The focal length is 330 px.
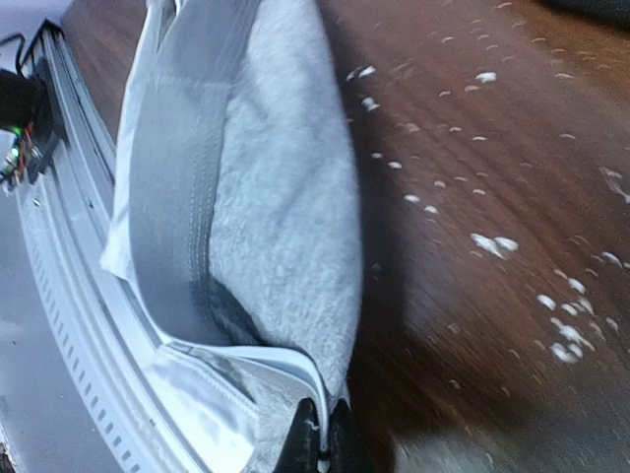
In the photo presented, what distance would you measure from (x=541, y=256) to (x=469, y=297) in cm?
3.1

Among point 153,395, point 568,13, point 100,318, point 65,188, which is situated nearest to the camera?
point 568,13

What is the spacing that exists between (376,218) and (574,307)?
8.3 centimetres

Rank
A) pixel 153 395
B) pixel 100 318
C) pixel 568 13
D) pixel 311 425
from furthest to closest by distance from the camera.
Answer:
pixel 100 318, pixel 153 395, pixel 568 13, pixel 311 425

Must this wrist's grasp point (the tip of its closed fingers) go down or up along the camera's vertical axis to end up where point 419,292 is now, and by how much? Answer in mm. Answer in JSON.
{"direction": "up", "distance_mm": 34}

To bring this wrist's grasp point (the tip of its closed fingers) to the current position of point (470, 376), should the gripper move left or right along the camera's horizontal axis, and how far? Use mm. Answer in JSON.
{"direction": "right", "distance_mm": 53}

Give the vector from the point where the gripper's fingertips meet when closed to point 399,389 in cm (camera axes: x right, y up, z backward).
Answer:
(2.8, -0.4, -2.3)

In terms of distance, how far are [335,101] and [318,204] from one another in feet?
0.148

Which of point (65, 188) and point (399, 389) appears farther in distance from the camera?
point (65, 188)

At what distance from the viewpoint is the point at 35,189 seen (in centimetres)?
23.8

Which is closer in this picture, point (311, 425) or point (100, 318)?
point (311, 425)

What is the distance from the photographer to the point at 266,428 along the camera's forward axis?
0.134 meters

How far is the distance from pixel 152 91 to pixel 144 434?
199 millimetres

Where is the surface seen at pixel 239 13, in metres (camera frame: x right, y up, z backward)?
(-0.044, 0.122, -0.153)

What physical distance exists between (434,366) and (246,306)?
79mm

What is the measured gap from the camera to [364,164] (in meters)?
0.127

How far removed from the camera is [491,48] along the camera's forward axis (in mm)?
111

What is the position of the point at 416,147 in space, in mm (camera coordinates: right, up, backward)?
(37, 33, -120)

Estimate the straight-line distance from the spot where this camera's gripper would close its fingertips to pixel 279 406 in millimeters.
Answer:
47

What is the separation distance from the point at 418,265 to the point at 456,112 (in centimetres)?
6.0

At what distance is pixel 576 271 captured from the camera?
0.311 feet

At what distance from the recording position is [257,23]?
151 millimetres

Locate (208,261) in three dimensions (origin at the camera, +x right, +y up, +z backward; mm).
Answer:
(-51, -12, -147)

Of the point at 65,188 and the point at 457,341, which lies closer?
the point at 457,341

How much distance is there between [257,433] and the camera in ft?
0.447

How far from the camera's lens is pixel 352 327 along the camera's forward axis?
0.119 m

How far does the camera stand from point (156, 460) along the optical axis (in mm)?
155
